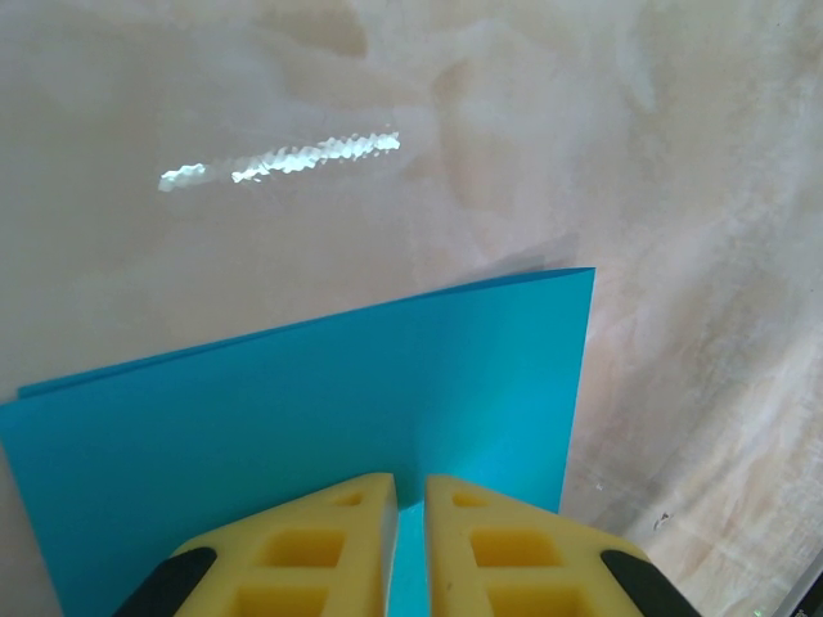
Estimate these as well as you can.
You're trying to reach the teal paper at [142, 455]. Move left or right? left
